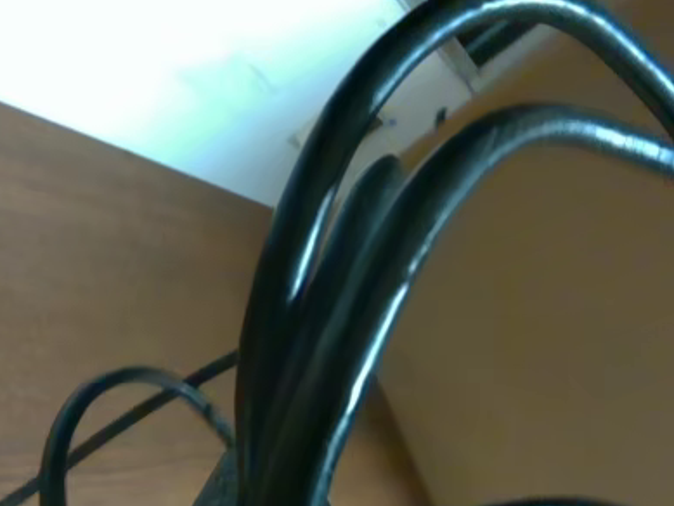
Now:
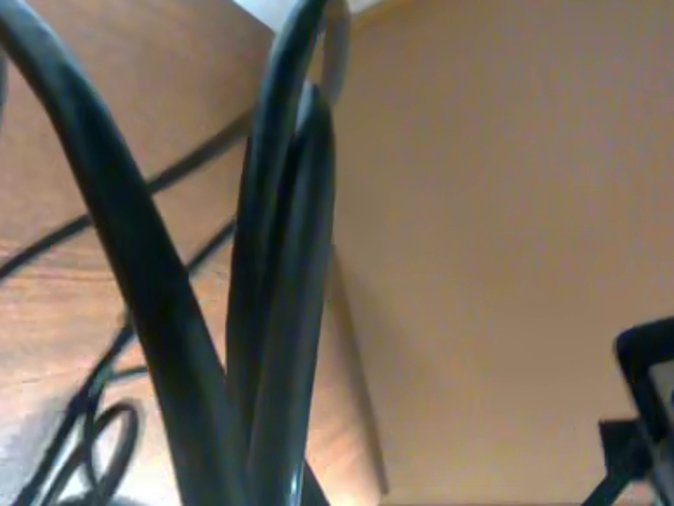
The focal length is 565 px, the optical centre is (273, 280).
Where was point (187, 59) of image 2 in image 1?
[207, 257]
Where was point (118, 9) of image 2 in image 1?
[137, 228]
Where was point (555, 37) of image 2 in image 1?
[553, 167]
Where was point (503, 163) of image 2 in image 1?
[538, 293]
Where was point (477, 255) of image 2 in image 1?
[539, 391]
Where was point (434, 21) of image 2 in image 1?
hidden
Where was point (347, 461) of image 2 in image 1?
out of view
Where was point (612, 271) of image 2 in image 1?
out of view
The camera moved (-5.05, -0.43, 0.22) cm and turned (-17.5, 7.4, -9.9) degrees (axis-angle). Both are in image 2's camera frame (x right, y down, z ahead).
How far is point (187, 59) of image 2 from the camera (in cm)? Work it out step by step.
Match in image 1: (207, 257)
Lens distortion: small
Corrected for the turn = (207, 257) rotated by (17.5, -7.4, 9.9) degrees = (146, 55)
Shift in x = 146 − 187 = -41 px
Pixels from centre = 146 − 273 = -127 px
Depth = (focal length × move right − pixels from centre × move ahead) ÷ shift = (565 × (-5.05) − (-127) × 0.22) ÷ (-41) = (-2853.25 − (-27.94)) ÷ (-41) = -2825.31 ÷ (-41) = 68.9 cm
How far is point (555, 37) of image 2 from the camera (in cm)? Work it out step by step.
Match in image 1: (553, 167)
Lens distortion: small
Corrected for the turn = (553, 167) rotated by (17.5, -7.4, 9.9) degrees = (520, 32)
Shift in x = 520 − 555 = -35 px
Pixels from centre = 520 − 273 = 247 px
Depth = (focal length × move right − pixels from centre × move ahead) ÷ shift = (565 × (-5.05) − 247 × 0.22) ÷ (-35) = (-2853.25 − 54.34) ÷ (-35) = -2907.59 ÷ (-35) = 83.1 cm
